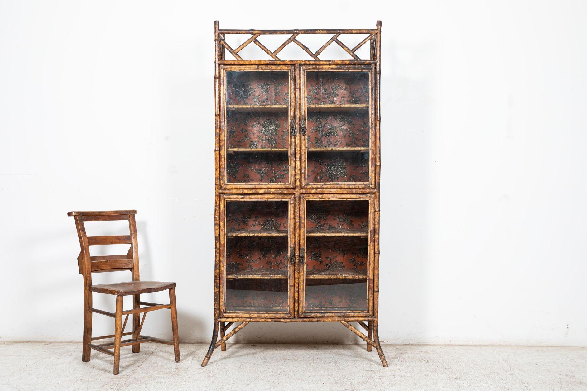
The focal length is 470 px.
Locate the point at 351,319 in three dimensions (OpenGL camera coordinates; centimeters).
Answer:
(36, -78, -293)

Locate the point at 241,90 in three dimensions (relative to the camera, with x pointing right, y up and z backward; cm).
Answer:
(-33, 66, -293)

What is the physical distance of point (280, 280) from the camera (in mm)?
2942

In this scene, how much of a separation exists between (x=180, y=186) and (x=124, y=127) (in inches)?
23.7

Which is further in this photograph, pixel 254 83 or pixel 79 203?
pixel 79 203

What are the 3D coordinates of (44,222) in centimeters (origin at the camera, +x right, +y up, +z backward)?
(-184, -20, -347)

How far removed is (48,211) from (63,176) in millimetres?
285

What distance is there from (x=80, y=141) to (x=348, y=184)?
6.63 feet

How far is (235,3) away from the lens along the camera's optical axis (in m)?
3.42

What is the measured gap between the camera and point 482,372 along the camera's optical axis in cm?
280

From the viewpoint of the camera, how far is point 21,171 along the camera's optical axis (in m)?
3.46

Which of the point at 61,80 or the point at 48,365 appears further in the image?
the point at 61,80

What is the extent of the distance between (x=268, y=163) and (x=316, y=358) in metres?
1.32

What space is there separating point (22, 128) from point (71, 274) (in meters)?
1.14

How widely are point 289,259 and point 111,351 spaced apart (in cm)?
118

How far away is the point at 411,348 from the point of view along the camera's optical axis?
332cm

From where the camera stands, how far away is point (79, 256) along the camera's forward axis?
2949 millimetres

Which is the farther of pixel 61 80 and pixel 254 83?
pixel 61 80

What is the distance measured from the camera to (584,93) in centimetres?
336

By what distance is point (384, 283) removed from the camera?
134 inches

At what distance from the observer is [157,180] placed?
3444 millimetres
